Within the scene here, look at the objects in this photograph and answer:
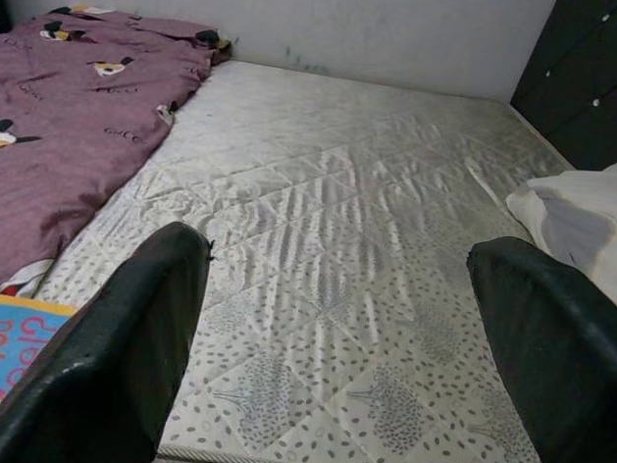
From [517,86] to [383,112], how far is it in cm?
56.0

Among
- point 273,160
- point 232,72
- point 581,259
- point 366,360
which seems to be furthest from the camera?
point 232,72

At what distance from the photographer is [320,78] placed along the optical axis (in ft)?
4.591

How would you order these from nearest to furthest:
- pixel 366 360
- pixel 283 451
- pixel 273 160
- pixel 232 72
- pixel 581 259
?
pixel 283 451 → pixel 366 360 → pixel 581 259 → pixel 273 160 → pixel 232 72

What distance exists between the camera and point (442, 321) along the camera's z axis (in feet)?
1.970

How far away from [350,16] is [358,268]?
3.390 ft

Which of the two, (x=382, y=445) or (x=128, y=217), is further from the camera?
(x=128, y=217)

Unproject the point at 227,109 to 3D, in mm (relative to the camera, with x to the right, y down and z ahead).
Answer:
(-221, -329, 1085)

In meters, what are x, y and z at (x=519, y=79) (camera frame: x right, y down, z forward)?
(0.739, -0.532, 1.413)

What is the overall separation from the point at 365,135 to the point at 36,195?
762 mm

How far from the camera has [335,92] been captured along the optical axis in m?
1.316

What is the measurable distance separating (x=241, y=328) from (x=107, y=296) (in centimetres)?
49.0

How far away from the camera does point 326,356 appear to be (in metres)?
0.522

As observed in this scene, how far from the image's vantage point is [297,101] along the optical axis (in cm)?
120.6

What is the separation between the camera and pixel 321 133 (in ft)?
3.440

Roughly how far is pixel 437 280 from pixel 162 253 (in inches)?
25.47

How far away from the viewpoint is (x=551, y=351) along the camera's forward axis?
0.234 feet

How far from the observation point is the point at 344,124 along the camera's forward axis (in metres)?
1.124

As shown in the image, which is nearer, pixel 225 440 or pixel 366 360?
pixel 225 440

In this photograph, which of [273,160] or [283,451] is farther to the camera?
[273,160]

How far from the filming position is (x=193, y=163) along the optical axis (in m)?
0.845

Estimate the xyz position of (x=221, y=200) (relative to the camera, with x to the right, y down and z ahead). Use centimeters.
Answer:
(-16.5, -5.8, 75.8)

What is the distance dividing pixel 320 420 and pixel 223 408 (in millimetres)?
110
